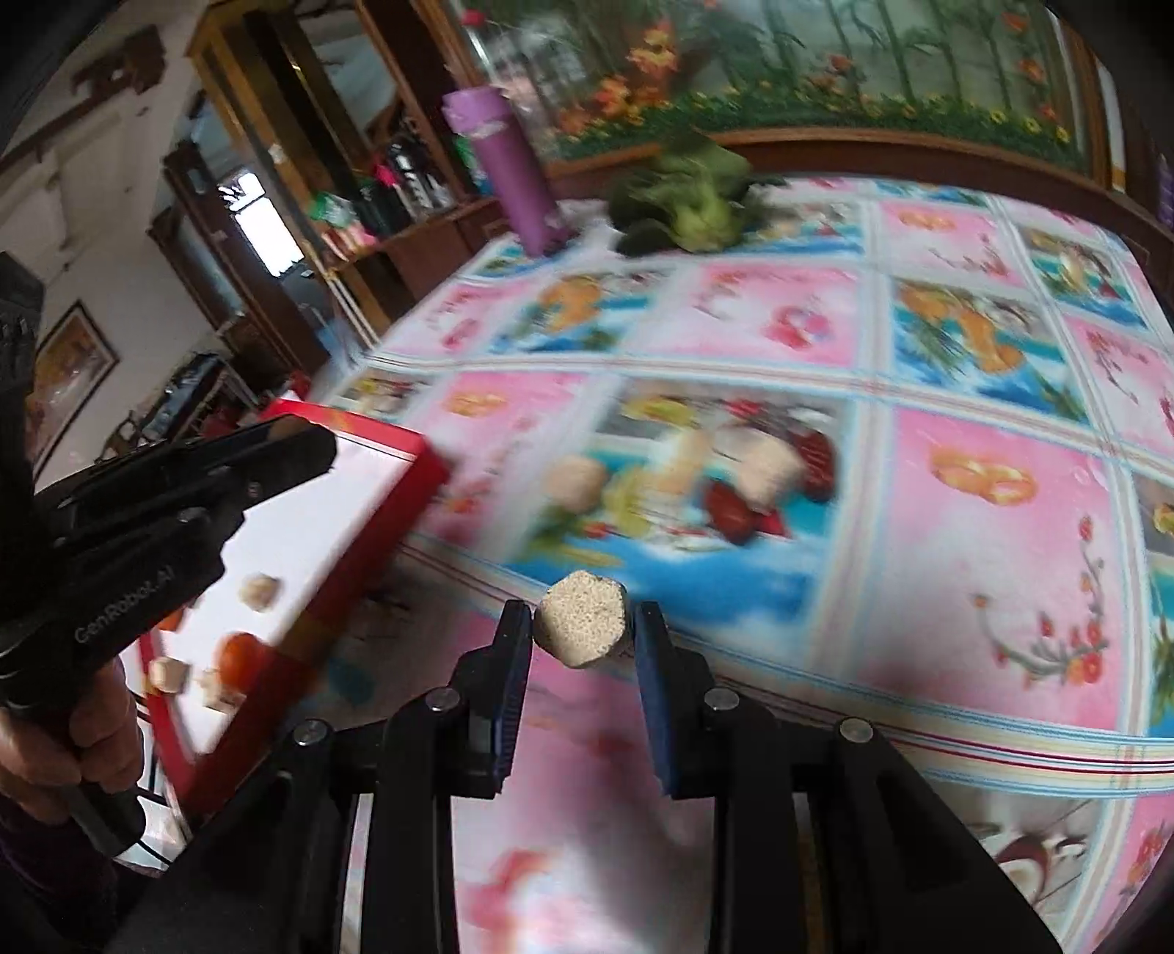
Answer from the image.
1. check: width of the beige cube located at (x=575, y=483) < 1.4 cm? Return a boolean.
False
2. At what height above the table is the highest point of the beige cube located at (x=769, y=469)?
2.6 cm
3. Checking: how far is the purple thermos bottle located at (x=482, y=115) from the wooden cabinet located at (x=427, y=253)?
123.4 cm
